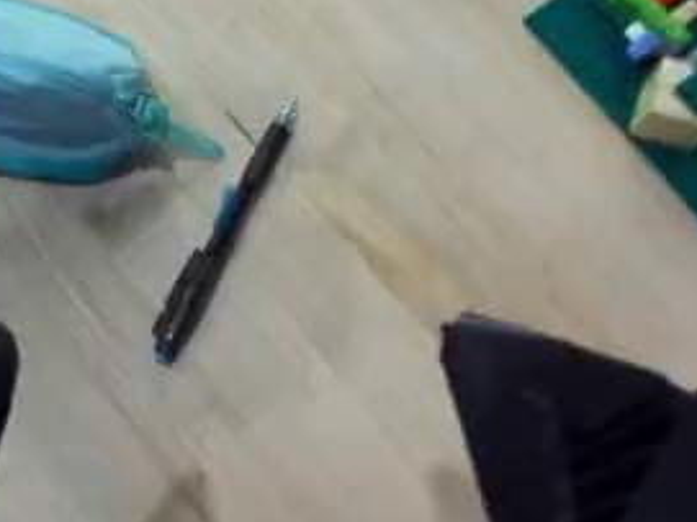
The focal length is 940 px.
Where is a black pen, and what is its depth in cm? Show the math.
Pixel: (204, 268)
Opposite edges: (158, 361), (285, 105)
Size in pixels = sqrt((285 - 158)**2 + (361 - 105)**2) = 286 px
Physical size ~ 14.0 cm
Distance from the camera = focal length * physical size / size in pixels = 940 * 14.0 / 286 = 46.0 cm
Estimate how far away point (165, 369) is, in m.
0.441
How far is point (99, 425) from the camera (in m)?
0.435
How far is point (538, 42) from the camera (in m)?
0.477
